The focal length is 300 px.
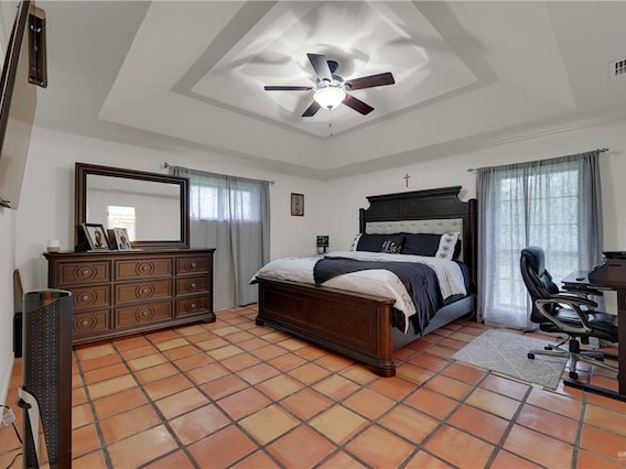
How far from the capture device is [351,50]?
2932 millimetres

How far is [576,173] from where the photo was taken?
10.4 feet

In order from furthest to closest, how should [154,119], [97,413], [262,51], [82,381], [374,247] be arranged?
[374,247]
[154,119]
[262,51]
[82,381]
[97,413]

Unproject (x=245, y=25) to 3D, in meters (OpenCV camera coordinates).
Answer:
(-0.52, -1.64, 2.38)

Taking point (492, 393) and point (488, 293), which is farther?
point (488, 293)

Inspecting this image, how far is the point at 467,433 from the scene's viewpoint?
67.5 inches

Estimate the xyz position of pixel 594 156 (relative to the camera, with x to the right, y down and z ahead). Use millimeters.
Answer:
(3001, -828, 3037)

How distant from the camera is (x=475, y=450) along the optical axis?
5.15ft

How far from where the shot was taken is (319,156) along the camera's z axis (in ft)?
18.2

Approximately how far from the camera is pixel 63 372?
1275 mm

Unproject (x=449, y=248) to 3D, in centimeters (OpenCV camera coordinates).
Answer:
(184, 18, 395)

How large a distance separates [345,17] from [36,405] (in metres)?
3.09

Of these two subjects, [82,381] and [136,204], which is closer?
[82,381]

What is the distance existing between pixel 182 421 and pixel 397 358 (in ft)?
6.01

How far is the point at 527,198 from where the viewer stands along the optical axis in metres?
3.49

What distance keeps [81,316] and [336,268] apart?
2646mm

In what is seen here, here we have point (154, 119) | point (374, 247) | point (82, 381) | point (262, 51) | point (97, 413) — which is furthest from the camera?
point (374, 247)

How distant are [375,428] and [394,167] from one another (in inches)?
165

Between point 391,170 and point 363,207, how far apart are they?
86 centimetres

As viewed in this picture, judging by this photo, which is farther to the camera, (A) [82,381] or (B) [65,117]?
(B) [65,117]

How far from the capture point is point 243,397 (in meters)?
2.17

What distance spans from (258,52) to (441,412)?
3.47 meters

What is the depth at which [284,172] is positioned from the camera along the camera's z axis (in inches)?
221
